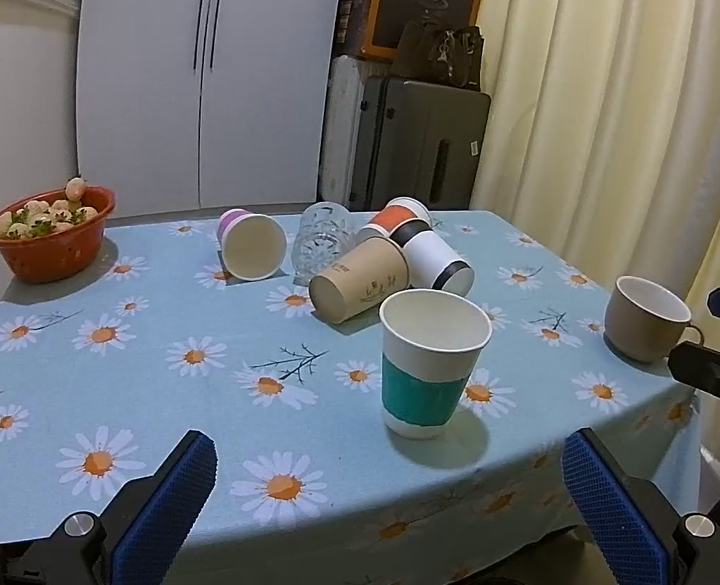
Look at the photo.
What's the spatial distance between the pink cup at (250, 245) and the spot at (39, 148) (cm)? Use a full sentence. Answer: Measured point to point, the pink cup at (250, 245) and the spot at (39, 148) are 112.0 centimetres apart.
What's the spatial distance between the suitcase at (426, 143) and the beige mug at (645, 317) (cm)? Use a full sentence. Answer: Measured point to point, the suitcase at (426, 143) and the beige mug at (645, 317) are 109.0 centimetres apart.
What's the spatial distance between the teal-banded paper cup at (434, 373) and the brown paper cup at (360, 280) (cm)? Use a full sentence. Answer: Measured point to point, the teal-banded paper cup at (434, 373) and the brown paper cup at (360, 280) are 16.4 centimetres apart.
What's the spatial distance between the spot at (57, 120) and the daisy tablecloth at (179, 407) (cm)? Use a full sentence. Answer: Measured point to point, the spot at (57, 120) and the daisy tablecloth at (179, 407) are 143.0 centimetres apart.
